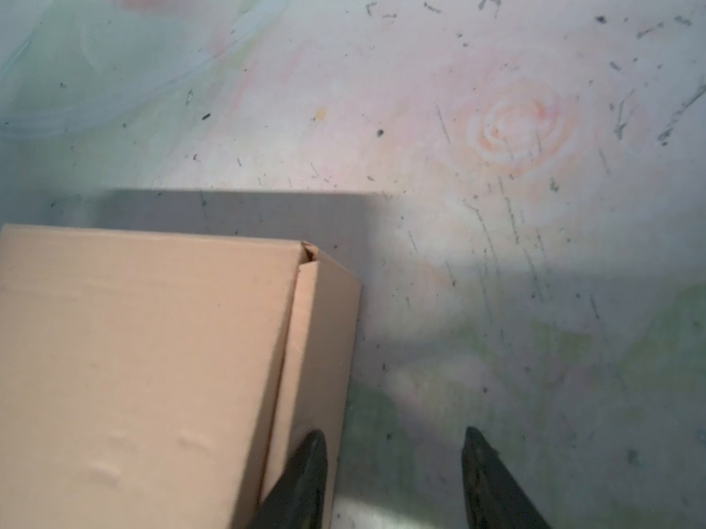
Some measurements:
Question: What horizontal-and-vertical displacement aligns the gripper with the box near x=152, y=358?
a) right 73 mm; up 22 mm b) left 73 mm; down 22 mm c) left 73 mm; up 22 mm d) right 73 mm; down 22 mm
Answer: c)

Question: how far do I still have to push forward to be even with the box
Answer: 13 mm.

